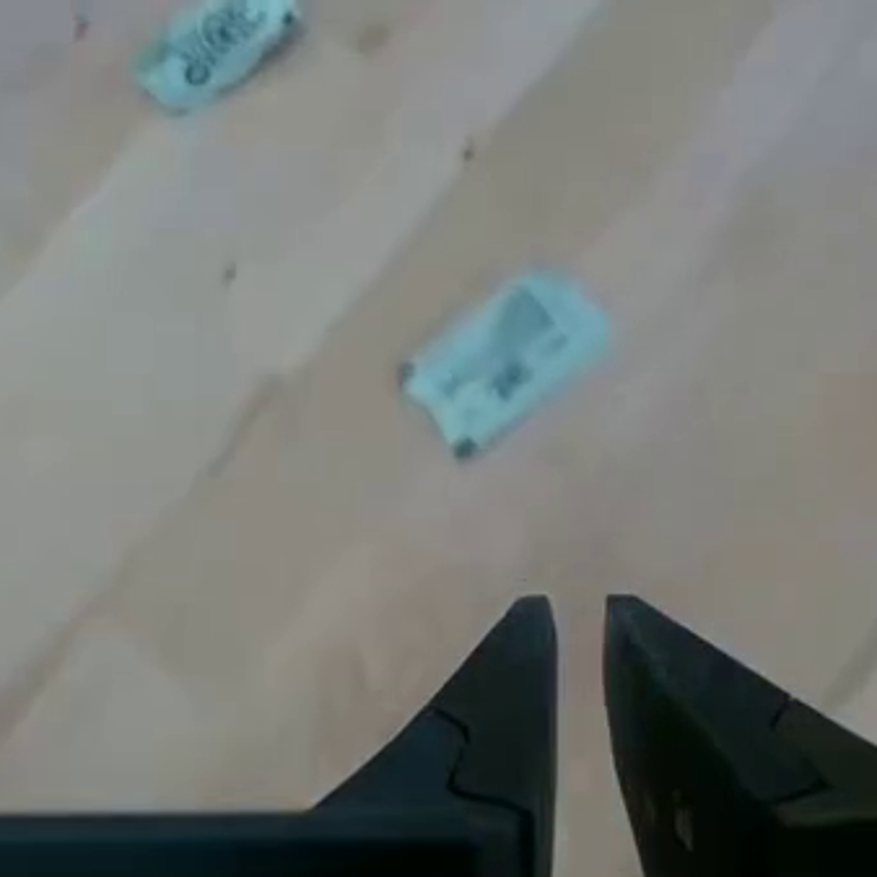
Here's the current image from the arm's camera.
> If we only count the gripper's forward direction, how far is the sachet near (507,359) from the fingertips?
Roughly 15.4 centimetres.
